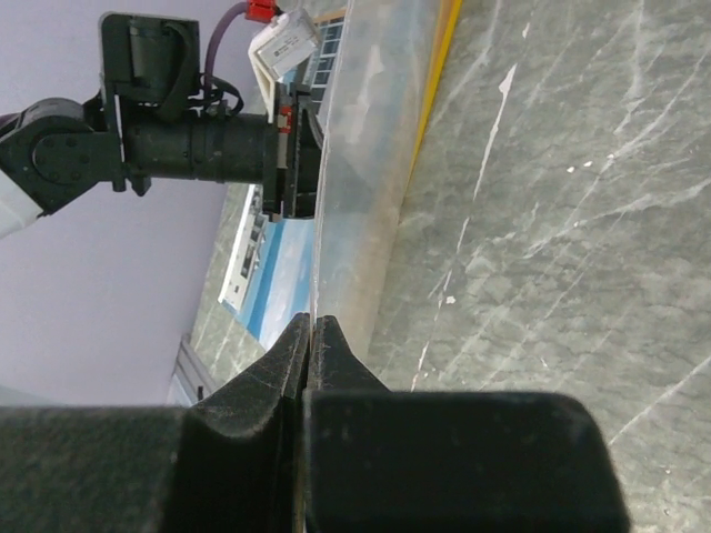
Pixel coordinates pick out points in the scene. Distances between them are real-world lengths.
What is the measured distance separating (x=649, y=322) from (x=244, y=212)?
54.8cm

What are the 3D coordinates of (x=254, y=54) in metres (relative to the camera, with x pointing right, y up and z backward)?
(-0.068, 0.143, -0.321)

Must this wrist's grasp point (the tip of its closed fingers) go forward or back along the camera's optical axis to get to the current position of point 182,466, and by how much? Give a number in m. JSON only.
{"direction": "back", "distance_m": 0.116}

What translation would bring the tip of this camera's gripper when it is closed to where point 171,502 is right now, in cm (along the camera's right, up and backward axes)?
(0.0, 0.3, 11.8)

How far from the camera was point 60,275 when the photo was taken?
2.258ft

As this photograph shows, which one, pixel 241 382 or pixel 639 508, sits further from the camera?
pixel 639 508

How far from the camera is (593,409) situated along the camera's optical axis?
271 mm

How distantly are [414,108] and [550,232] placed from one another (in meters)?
0.174

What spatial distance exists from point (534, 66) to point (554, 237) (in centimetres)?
12.4

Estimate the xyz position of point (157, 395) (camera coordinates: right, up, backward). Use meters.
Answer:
(-0.347, -0.226, -0.828)

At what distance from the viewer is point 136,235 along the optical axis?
730 millimetres

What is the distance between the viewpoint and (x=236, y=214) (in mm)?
724

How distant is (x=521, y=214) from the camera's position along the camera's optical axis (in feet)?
1.072

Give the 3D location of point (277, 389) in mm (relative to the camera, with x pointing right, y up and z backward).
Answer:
(-14, -22, -85)

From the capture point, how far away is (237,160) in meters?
0.367

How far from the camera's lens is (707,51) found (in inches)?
10.00

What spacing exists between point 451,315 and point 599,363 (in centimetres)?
11.1

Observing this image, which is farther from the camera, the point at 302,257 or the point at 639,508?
the point at 302,257

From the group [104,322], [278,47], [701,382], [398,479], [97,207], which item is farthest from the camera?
[104,322]

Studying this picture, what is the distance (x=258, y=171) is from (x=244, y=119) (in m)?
0.041

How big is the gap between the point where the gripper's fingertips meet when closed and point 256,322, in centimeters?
47.5

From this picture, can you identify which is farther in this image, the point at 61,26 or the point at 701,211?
the point at 61,26

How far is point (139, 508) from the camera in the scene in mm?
29

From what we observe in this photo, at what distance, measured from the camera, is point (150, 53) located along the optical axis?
0.322 meters

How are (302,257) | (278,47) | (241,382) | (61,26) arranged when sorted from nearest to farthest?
(241,382) < (278,47) < (302,257) < (61,26)

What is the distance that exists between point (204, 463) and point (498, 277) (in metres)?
0.316

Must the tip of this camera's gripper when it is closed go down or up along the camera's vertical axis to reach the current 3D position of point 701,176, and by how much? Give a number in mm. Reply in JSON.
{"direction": "up", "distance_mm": 64}
